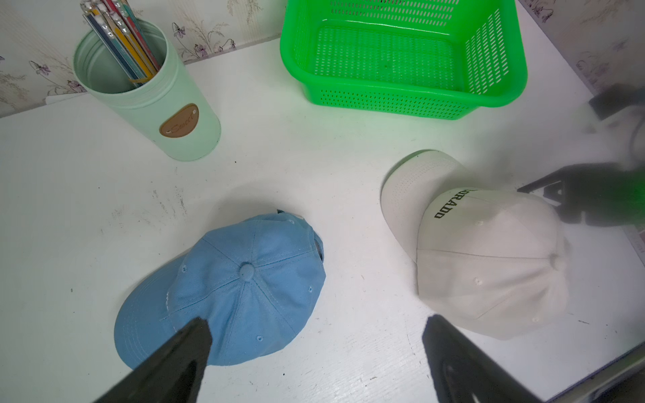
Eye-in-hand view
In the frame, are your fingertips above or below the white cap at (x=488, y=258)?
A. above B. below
B
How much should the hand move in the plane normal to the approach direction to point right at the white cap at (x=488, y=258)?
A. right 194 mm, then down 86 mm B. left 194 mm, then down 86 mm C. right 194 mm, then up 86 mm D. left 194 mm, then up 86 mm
A
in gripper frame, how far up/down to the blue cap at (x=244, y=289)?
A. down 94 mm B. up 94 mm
A
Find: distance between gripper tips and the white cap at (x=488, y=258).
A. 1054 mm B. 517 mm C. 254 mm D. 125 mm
C
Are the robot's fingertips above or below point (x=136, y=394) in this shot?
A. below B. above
B
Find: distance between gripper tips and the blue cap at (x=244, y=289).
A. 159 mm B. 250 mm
A
